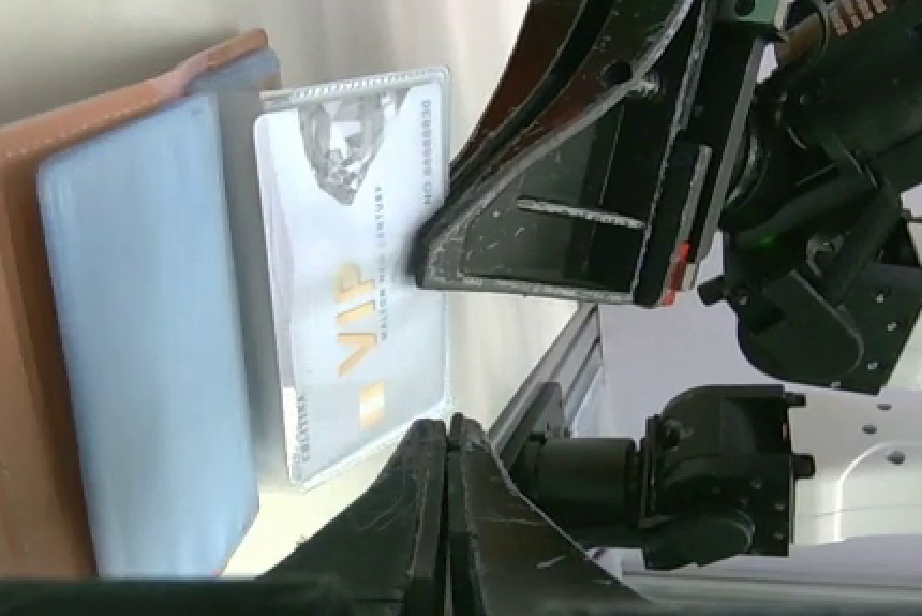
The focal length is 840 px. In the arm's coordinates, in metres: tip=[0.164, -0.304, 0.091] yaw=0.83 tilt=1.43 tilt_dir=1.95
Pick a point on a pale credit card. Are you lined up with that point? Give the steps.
Pale credit card: pixel (352, 157)
Spot straight below the gripper: (216, 445)
Error right in the image ~ 0.012 m
Error up in the image ~ 0.062 m
Image right, in the arm's axes = (cos(yaw), sin(yaw)) = (cos(0.83), sin(0.83)) = (0.675, 0.738)
Image up, in the arm's axes = (-sin(yaw), cos(yaw)) = (-0.738, 0.675)
Move = error right * image right + error up * image up = 0.012 * (0.675, 0.738) + 0.062 * (-0.738, 0.675) = (-0.038, 0.051) m
Target = tip + move = (0.164, -0.304) + (-0.038, 0.051) = (0.126, -0.253) m
Distance to move = sqrt((-0.038)**2 + 0.051**2) = 0.064 m
Lined up (within 0.02 m)? 0.064 >= 0.02, so no
